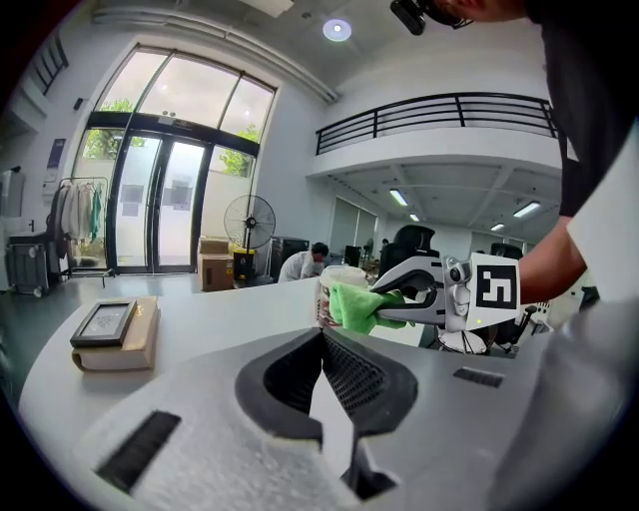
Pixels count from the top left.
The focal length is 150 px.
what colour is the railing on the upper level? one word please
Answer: black
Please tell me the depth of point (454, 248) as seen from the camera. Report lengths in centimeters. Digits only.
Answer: 439
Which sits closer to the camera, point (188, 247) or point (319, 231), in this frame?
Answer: point (188, 247)
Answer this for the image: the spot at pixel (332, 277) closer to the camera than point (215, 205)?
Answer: Yes.
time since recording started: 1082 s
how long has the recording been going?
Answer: 1082 seconds
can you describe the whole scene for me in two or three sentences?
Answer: a gripper is working over a white table in a bright, high-ceilinged room, and another gripper is holding a cloth against a container. a thick book with a small dark-framed item on top sits on the left side of the table. behind it there are tall glass doors, a standing fan, a clothes rack and a person with dark hair leaning forward.
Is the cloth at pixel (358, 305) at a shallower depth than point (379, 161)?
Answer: Yes.
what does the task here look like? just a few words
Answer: wiping a container with a cloth
